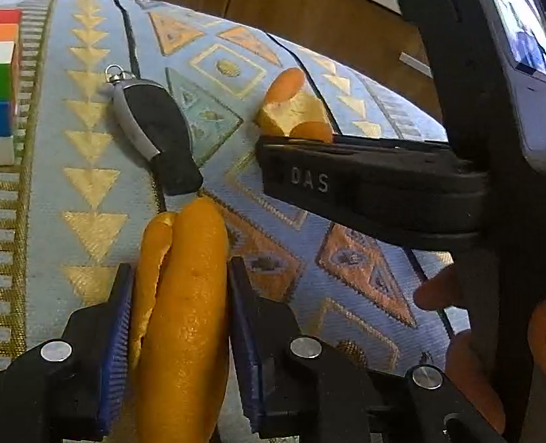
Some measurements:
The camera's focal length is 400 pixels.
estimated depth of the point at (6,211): 138 millimeters
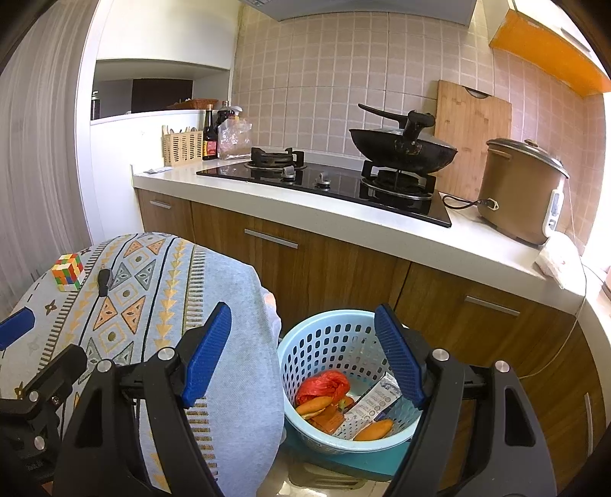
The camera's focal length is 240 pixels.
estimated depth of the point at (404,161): 495 millimeters
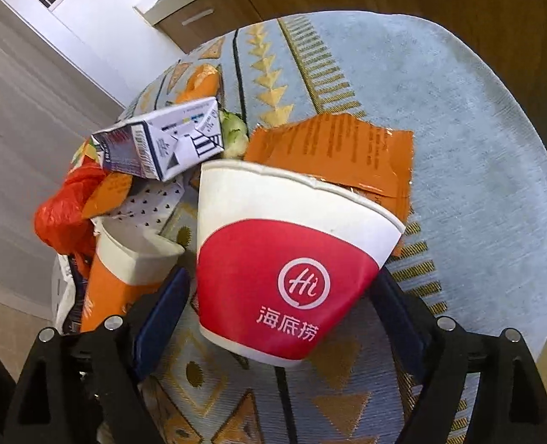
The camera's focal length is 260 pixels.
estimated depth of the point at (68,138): 749 millimeters
